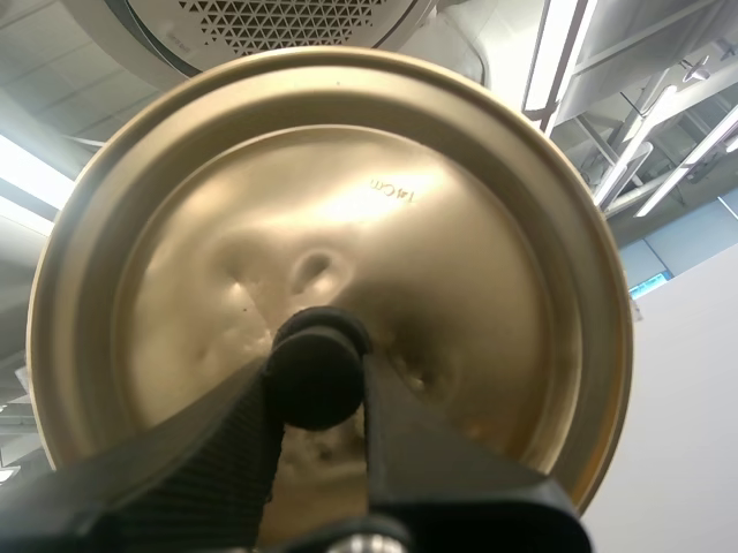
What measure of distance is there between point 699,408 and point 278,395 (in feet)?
1.592

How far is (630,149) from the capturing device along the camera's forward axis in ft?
5.431

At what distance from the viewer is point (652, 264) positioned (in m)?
3.010

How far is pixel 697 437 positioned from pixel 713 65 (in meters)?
1.717

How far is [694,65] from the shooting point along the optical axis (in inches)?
61.11

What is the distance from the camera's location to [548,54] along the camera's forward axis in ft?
3.065

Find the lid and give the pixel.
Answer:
(345, 207)

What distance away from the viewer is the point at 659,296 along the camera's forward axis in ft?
1.491

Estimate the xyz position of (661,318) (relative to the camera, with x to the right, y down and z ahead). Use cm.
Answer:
(29.0, 4.5, 45.4)

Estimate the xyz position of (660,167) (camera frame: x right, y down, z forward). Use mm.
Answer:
(1407, -535, 2209)

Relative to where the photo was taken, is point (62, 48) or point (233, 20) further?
point (62, 48)

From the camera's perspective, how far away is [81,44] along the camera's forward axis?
0.868 metres

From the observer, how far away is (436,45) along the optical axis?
0.997 meters

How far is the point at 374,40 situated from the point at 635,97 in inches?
61.17

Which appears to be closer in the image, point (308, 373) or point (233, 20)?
point (308, 373)

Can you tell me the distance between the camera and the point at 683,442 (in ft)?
1.480

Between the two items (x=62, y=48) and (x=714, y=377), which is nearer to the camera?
(x=714, y=377)

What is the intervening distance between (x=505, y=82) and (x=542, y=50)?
194 millimetres
